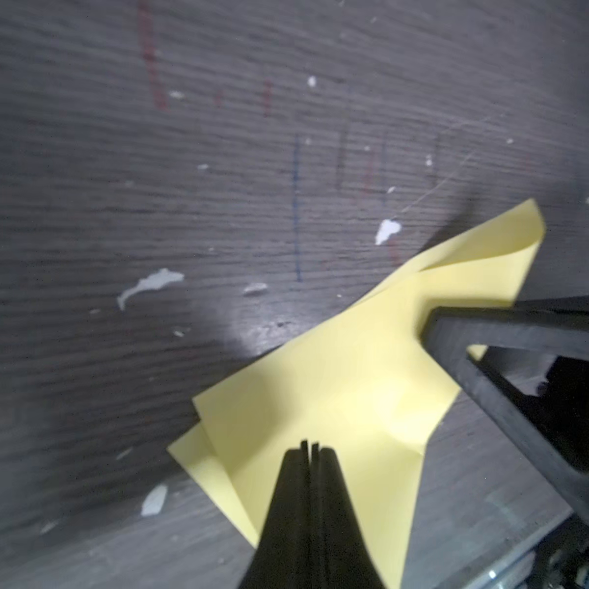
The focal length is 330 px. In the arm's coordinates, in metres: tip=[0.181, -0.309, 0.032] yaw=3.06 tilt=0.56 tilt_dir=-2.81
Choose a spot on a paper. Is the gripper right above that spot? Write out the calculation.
Paper: at (333, 387)
Where the gripper would land: (279, 434)
Offset right in the picture ≈ 0.021 m
Offset up in the picture ≈ 0.011 m
Picture right, in the arm's axes = (cos(yaw), sin(yaw)) = (cos(3.06), sin(3.06)) = (-0.997, 0.082)
Picture up, in the arm's axes = (-sin(yaw), cos(yaw)) = (-0.082, -0.997)
Move = offset right * picture right + offset up * picture up = 0.021 * (-0.997, 0.082) + 0.011 * (-0.082, -0.997) = (-0.022, -0.009) m
Target = tip + move = (0.181, -0.309) + (-0.022, -0.009) = (0.159, -0.318) m
Distance to move = sqrt((-0.022)^2 + (-0.009)^2) = 0.024 m
Lined up (within 0.02 m)? 0.024 >= 0.02, so no
